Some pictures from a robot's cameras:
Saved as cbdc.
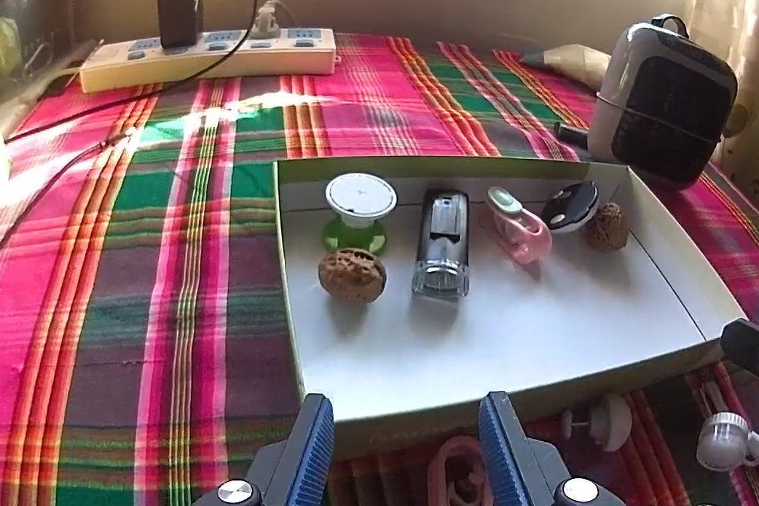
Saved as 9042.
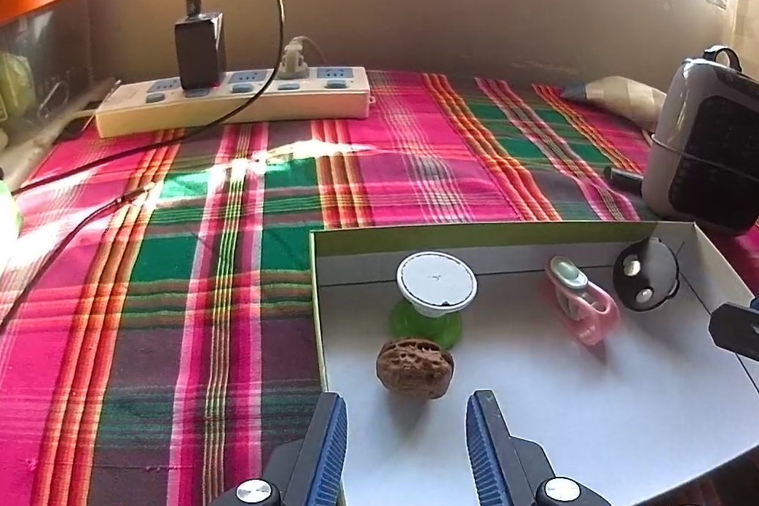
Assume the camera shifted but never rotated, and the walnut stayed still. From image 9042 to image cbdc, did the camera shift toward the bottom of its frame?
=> yes
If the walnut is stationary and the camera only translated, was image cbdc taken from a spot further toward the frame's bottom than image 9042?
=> yes
